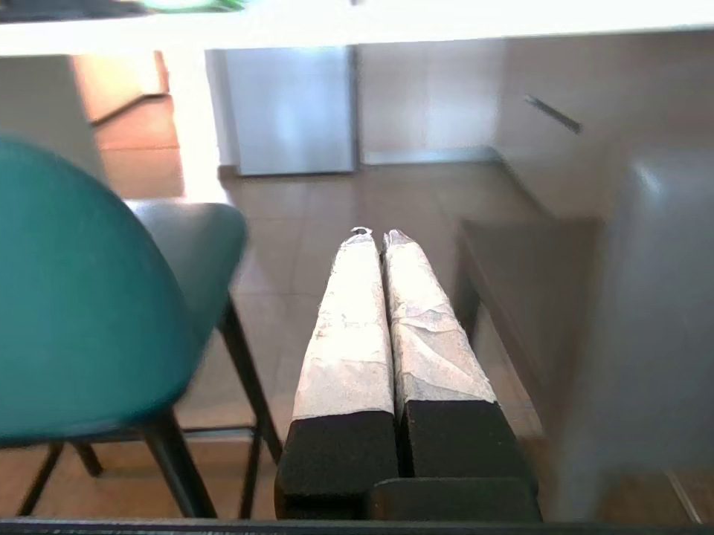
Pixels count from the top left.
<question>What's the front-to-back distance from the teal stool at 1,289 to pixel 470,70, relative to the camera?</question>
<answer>roughly 208.9 cm</answer>
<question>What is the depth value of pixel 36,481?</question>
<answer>roughly 77.9 cm</answer>
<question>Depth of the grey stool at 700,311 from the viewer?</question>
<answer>roughly 30.8 cm</answer>
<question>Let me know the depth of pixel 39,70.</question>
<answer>roughly 107.9 cm</answer>
